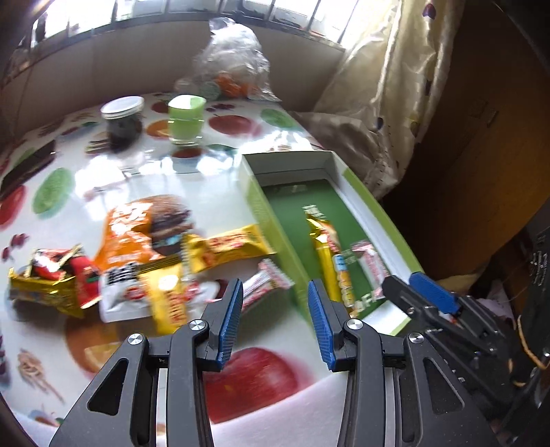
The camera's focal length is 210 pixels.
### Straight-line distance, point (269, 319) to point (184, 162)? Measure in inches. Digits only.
8.7

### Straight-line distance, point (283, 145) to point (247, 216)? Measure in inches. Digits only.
6.8

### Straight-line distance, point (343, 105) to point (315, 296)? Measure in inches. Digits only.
28.3

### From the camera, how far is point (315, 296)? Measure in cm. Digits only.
10.0

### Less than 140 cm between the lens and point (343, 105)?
Yes

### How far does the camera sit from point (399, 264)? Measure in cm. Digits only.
23.1

